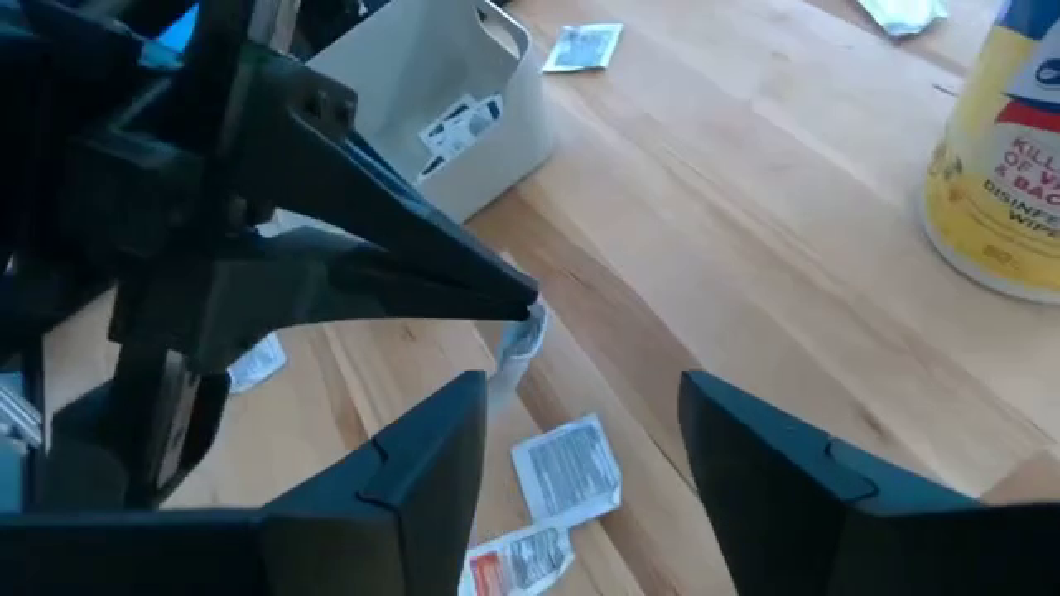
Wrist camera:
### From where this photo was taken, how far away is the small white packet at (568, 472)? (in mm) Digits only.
272

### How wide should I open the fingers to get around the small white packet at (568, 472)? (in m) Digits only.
0.049

